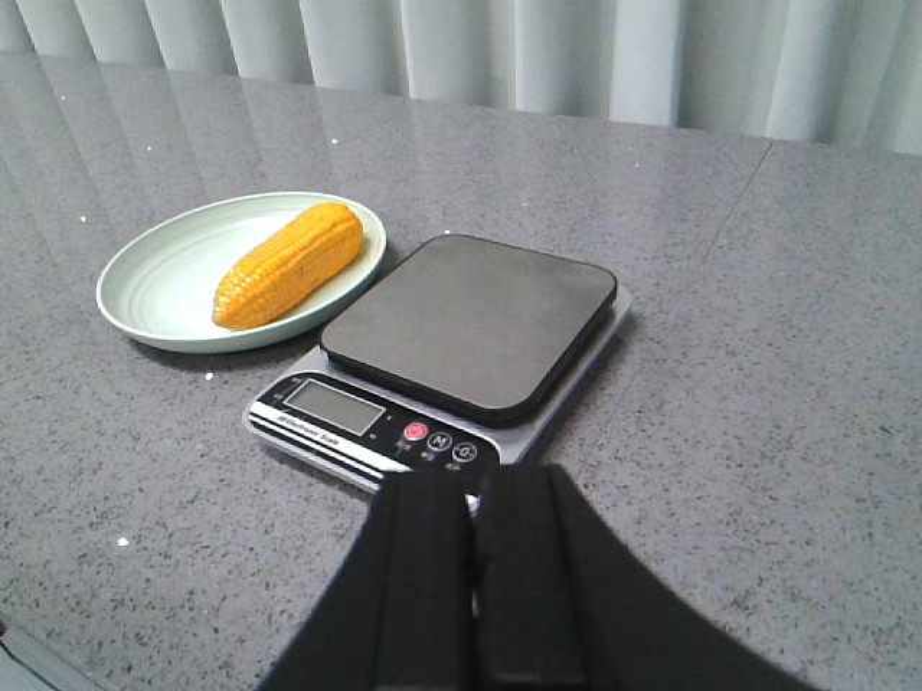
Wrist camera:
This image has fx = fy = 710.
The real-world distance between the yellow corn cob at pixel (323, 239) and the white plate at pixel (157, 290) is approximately 5.2 in.
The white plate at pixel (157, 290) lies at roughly 20.4 in from the camera.
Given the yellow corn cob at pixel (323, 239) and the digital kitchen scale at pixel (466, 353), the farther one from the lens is the yellow corn cob.
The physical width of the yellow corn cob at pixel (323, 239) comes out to 1.7 in.
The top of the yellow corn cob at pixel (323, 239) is 1.8 in above the table.
